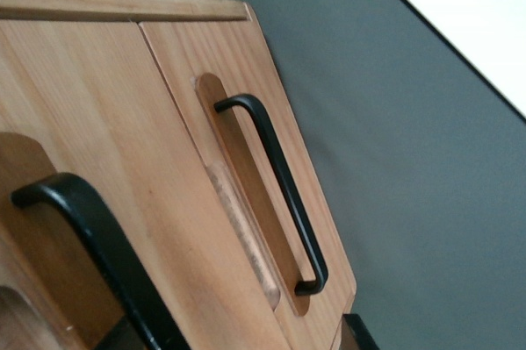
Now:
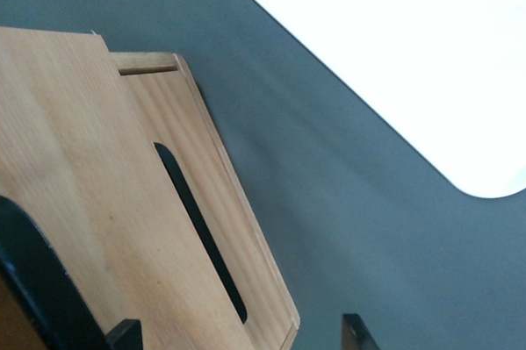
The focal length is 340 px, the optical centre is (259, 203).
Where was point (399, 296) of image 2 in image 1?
[469, 262]
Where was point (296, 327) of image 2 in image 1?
[353, 292]
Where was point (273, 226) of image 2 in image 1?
[337, 190]
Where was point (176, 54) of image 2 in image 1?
[245, 4]
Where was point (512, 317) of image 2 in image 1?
out of view
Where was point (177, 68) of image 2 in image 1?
[248, 19]
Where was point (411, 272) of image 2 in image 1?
[486, 238]
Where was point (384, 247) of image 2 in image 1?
[459, 212]
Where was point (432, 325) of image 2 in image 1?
[503, 294]
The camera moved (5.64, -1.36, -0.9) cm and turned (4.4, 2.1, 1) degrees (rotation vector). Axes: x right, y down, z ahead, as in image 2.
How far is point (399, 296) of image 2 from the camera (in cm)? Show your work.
In image 1: (469, 262)
Lens distortion: small
With the camera's turn undone = (469, 262) rotated by (-4.4, -2.1, -1) degrees = (457, 284)
Shift in x = 457 - 399 = 58 px
Pixels from centre = 457 - 259 = 198 px
Depth = (focal length × move right - pixels from centre × move ahead) / shift = (340 × 5.64 - 198 × (-0.9)) / 58 = (1917.6 - (-178.2)) / 58 = 2095.8 / 58 = 36.1 cm
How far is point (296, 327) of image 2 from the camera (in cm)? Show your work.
In image 1: (353, 292)
Lens distortion: small
With the camera's turn undone = (353, 292) rotated by (-4.4, -2.1, -1) degrees = (344, 318)
Shift in x = 344 - 296 = 48 px
Pixels from centre = 344 - 259 = 85 px
Depth = (focal length × move right - pixels from centre × move ahead) / shift = (340 × 5.64 - 85 × (-0.9)) / 48 = (1917.6 - (-76.5)) / 48 = 1994.1 / 48 = 41.5 cm
